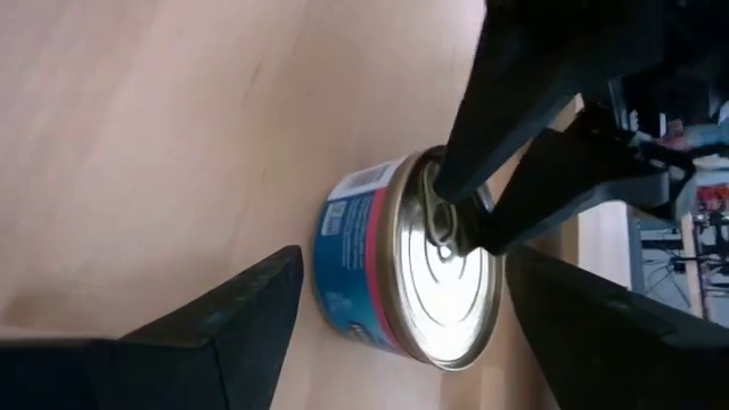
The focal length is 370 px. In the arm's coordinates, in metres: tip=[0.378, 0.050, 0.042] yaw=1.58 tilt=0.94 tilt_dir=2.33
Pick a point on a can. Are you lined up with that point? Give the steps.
Can: pixel (399, 268)
Where the gripper would land if lowered vertically: (344, 271)
Error right in the image ≈ 0.009 m
Error up in the image ≈ 0.001 m
Image right, in the arm's axes = (cos(yaw), sin(yaw)) = (cos(1.58), sin(1.58)) = (-0.009, 1.000)
Image up, in the arm's axes = (-sin(yaw), cos(yaw)) = (-1.000, -0.009)
Move = error right × image right + error up × image up = 0.009 × (-0.009, 1.000) + 0.001 × (-1.000, -0.009) = (-0.001, 0.009) m
Target = tip + move = (0.378, 0.050) + (-0.001, 0.009) = (0.377, 0.059) m
Length of the move = √((-0.001)² + 0.009²) = 0.009 m
Lined up (within 0.02 m)? 0.009 < 0.02, so yes
